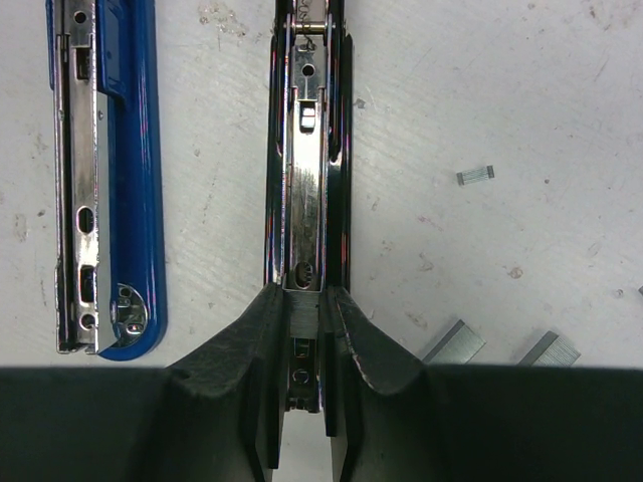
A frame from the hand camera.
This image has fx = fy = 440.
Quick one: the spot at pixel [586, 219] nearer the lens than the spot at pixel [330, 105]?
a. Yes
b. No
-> b
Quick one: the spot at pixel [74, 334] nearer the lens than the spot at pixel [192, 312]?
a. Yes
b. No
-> a
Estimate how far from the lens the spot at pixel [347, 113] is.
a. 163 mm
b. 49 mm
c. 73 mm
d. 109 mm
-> a
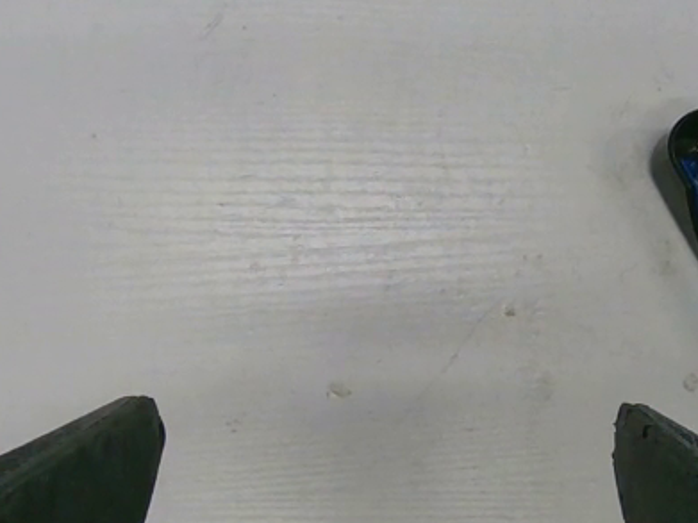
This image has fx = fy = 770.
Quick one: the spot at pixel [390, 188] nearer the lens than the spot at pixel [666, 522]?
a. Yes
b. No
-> b
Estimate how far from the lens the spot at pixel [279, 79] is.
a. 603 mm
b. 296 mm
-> b
